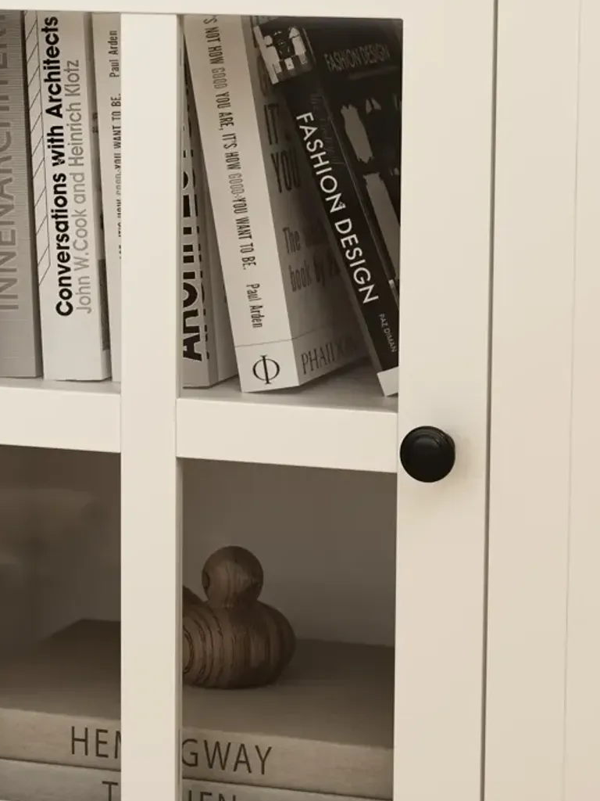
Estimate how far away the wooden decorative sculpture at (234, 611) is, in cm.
138.3
